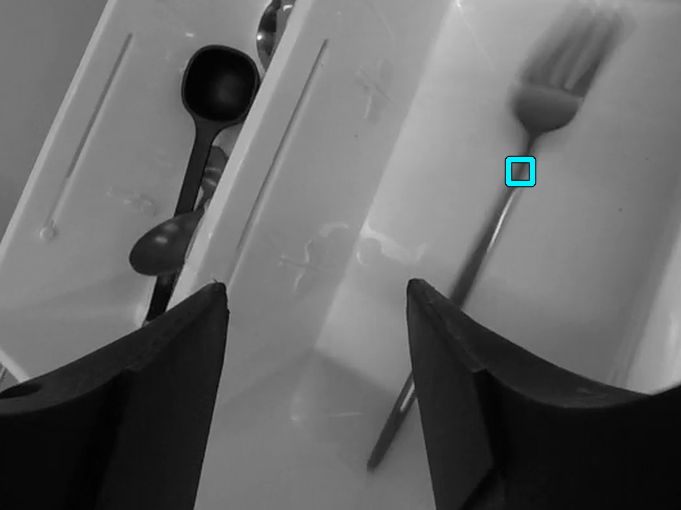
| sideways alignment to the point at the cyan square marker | Right 3.4 in. |
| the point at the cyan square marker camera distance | 8.7 in. |
